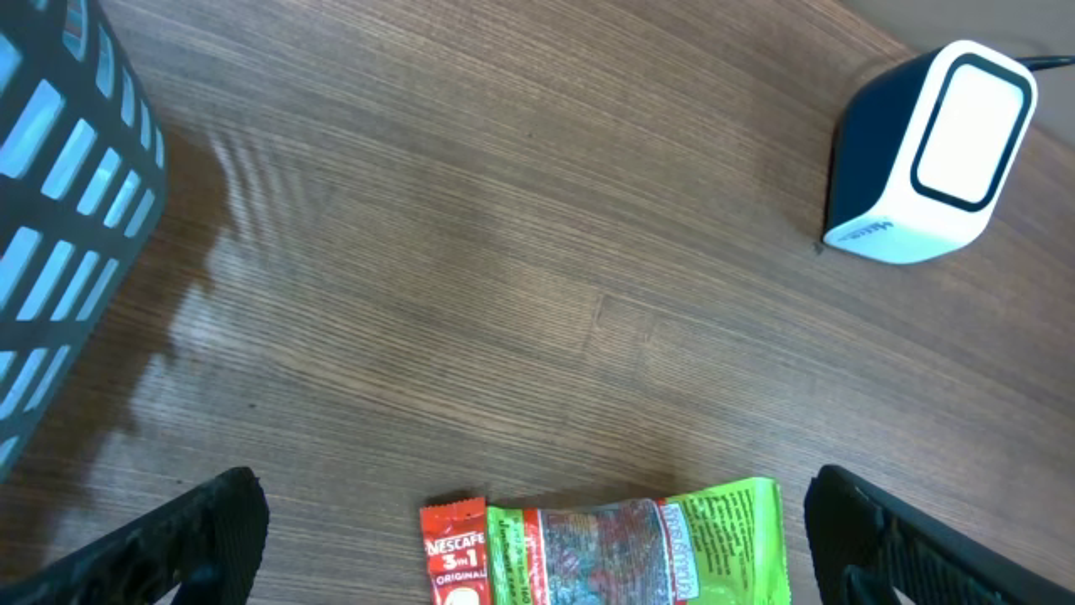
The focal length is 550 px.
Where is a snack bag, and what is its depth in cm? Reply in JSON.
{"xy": [681, 548], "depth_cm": 28.6}
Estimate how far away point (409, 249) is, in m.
0.30
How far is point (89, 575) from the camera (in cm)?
6.1
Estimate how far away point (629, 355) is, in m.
0.33
